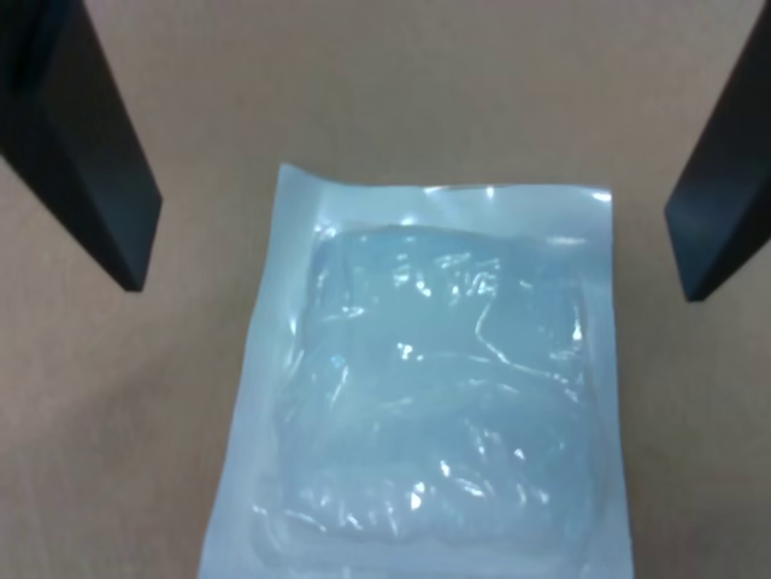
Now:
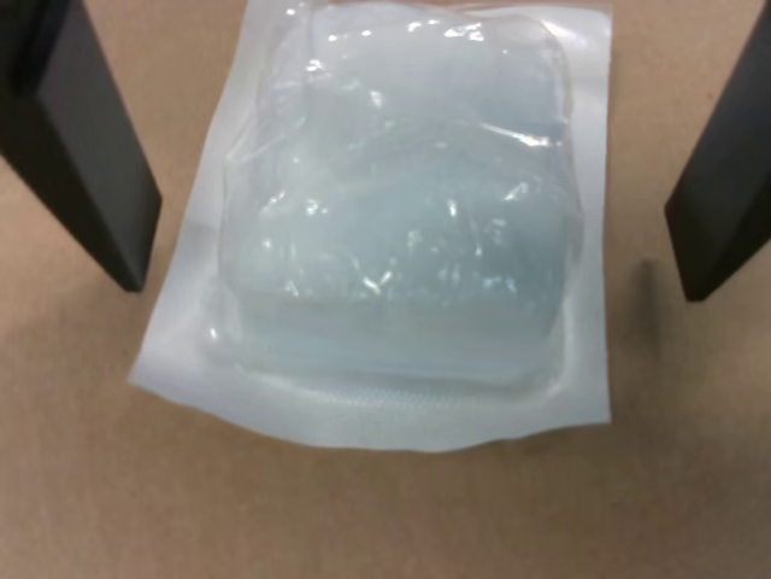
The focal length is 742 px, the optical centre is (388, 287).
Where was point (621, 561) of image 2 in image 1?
out of view
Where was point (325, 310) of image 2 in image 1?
[372, 539]
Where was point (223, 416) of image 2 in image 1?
out of view
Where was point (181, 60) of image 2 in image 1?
[220, 251]
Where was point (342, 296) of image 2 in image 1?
[388, 529]
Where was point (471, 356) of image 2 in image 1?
[506, 566]
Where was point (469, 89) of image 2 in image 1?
[493, 326]
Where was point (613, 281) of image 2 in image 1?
[632, 463]
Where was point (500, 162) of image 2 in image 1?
[526, 398]
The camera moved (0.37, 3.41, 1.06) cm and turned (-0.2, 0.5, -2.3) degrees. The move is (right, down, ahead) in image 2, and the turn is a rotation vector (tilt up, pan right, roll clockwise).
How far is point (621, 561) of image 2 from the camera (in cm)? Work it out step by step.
Match in image 1: out of view, so can't triangulate
Estimated depth ≈ 10.7 cm
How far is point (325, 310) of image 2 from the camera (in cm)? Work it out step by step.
Match in image 1: (372, 539)
Lens distortion: small
With the camera's turn undone = (372, 539) rotated by (0.2, -0.5, 2.3) degrees = (356, 535)
Disparity in y = 535 − 310 = 225 px
Pixels from centre = 535 − 287 = 248 px
Depth = (focal length × move down − pixels from centre × move ahead) / disparity = (742 × 3.41 − 248 × 1.06) / 225 = (2530.22 − 262.88) / 225 = 2267.34 / 225 = 10.1 cm
